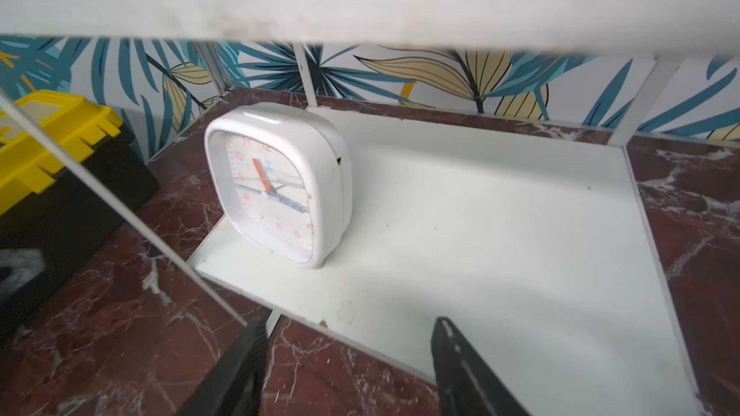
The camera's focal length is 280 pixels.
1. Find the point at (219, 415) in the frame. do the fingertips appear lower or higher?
higher
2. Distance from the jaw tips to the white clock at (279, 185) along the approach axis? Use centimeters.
8.9 cm
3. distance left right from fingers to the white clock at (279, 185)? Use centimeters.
left: 4.3 cm
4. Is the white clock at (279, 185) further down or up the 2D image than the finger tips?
up
